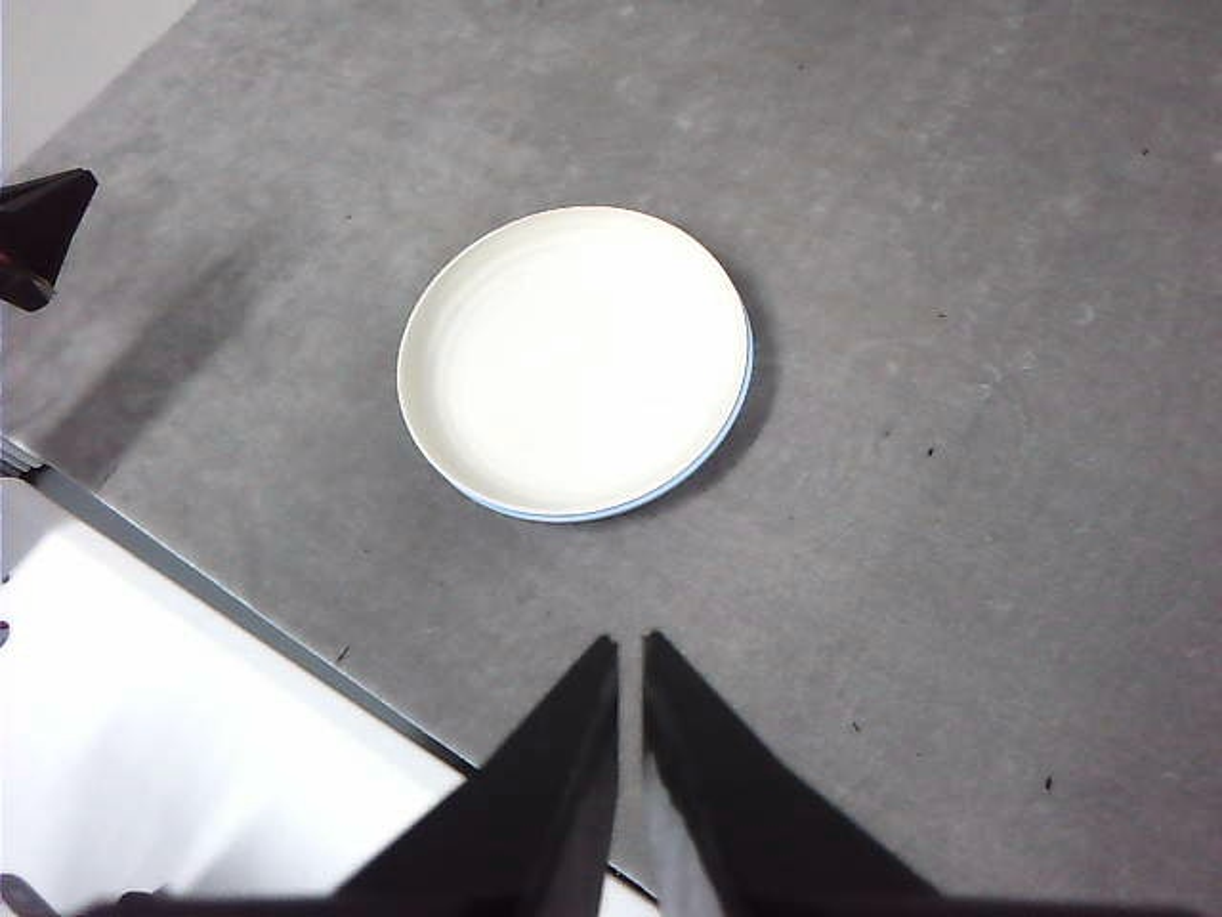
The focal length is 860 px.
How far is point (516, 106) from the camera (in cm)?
63.8
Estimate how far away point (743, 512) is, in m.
0.454
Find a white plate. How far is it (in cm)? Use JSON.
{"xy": [575, 354], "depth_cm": 51.1}
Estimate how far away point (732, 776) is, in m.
0.083
